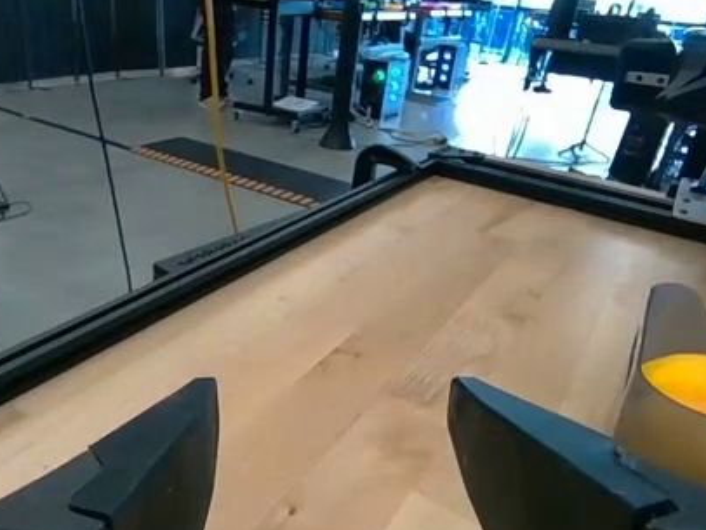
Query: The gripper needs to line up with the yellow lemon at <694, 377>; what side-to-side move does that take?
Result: From here, 20.9 centimetres to the right.
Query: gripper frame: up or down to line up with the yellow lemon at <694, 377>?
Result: The gripper should go down.
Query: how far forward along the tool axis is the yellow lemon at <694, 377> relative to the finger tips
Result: Roughly 17.3 centimetres.
